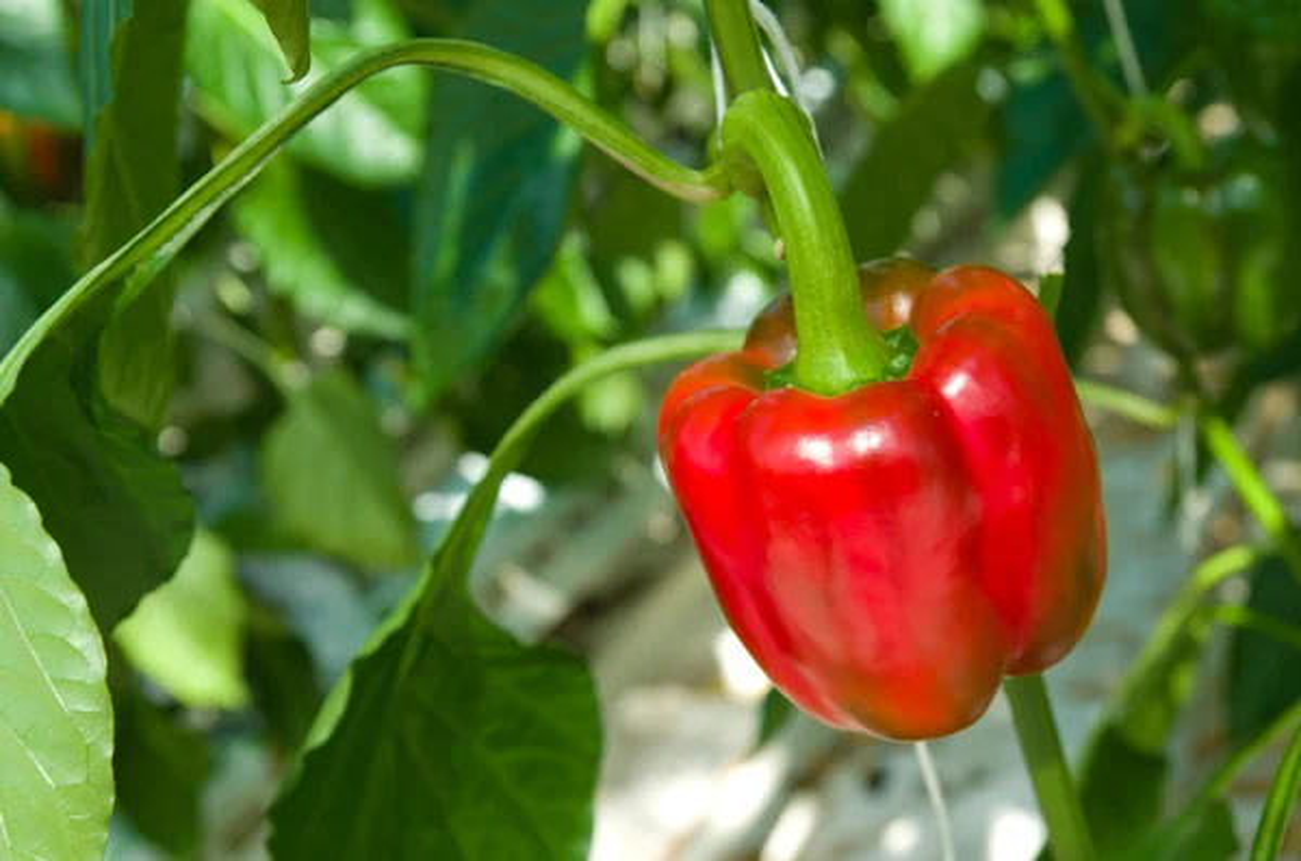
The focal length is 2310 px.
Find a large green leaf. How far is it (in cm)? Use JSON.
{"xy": [445, 749], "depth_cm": 48.1}
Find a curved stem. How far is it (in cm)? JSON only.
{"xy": [807, 243], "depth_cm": 38.4}
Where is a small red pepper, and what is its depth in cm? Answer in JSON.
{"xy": [898, 506], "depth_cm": 39.0}
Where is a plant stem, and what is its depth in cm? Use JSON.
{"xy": [540, 410], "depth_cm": 46.5}
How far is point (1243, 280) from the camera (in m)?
0.62
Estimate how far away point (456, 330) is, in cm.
54.8
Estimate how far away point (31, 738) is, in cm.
37.1
